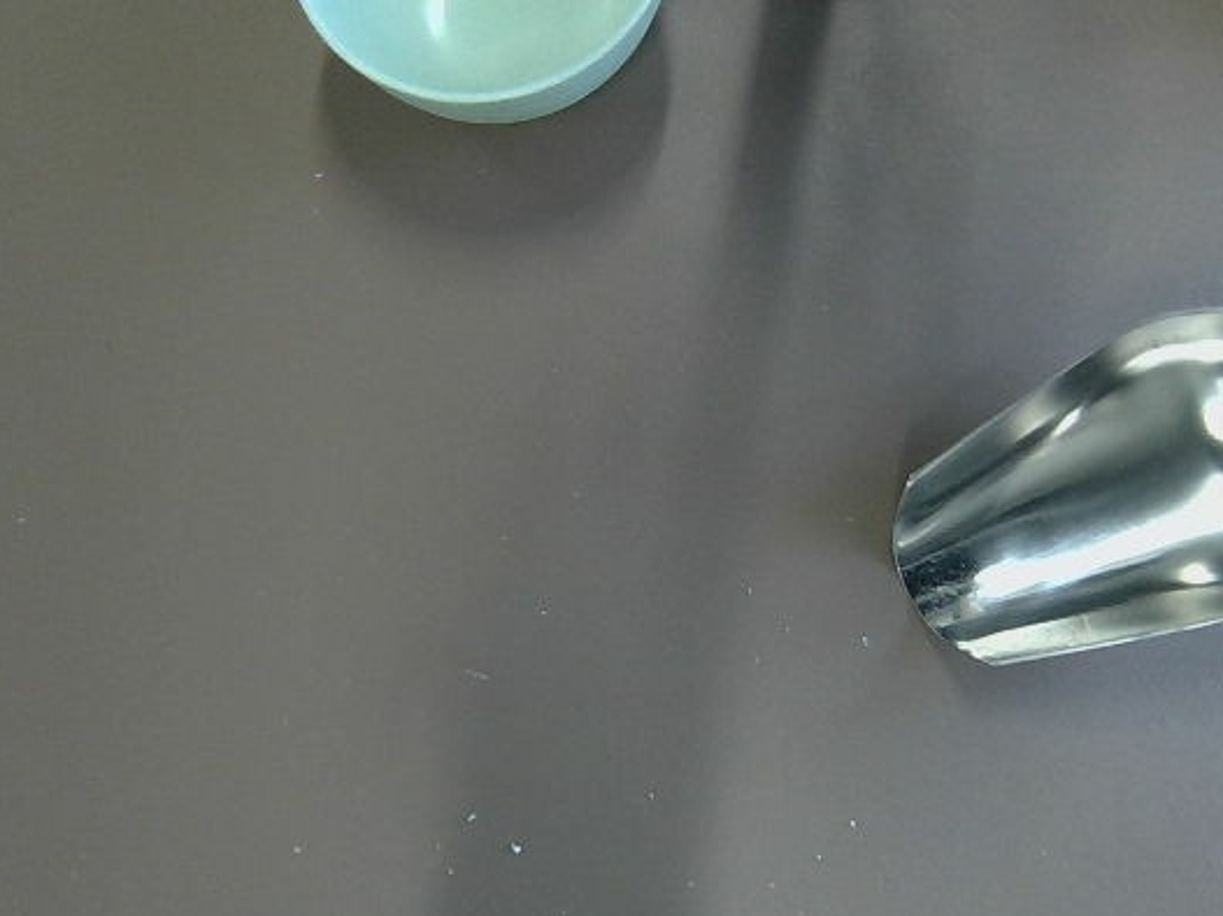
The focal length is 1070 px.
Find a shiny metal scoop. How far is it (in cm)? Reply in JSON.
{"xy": [1179, 484], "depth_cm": 35.2}
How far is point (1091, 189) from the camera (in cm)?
39.3
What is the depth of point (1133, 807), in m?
0.37
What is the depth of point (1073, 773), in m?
0.37
